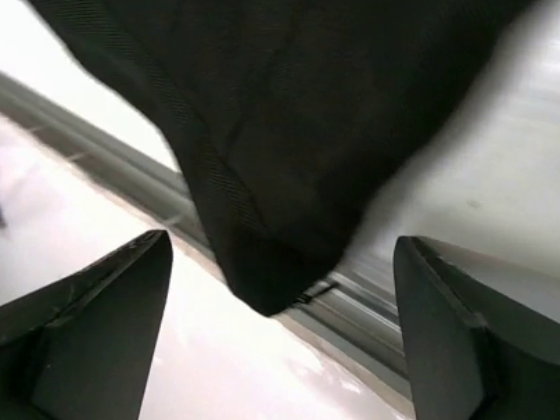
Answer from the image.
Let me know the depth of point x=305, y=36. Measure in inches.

approximately 5.3 inches

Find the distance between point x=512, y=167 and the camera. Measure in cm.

approximately 11.7 centimeters

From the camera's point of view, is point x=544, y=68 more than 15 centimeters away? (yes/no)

no

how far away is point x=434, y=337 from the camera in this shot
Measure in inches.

approximately 4.1 inches

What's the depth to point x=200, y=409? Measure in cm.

approximately 31.6 centimeters

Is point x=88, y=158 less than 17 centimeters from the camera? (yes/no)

no

